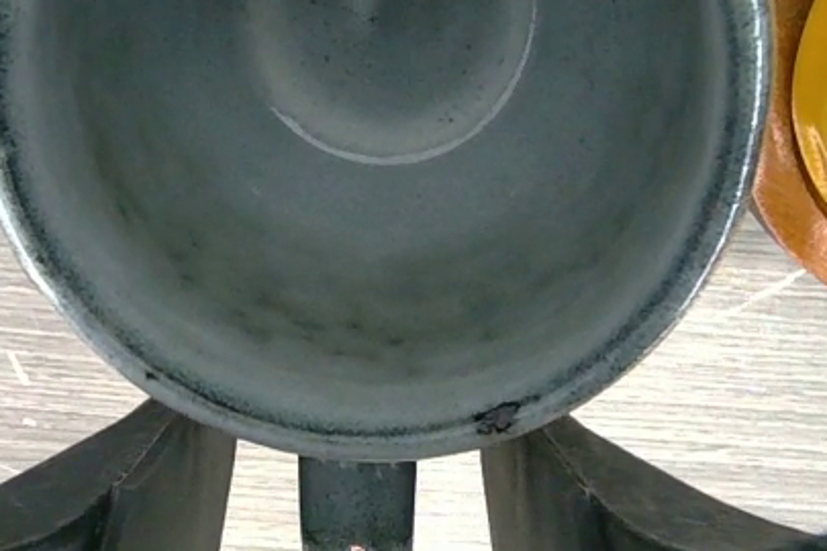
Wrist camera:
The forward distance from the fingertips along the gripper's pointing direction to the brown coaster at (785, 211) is 35mm.
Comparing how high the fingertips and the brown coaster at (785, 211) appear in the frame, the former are lower.
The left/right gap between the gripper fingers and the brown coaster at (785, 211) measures 89mm to the right.
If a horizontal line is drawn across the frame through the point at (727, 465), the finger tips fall above it.
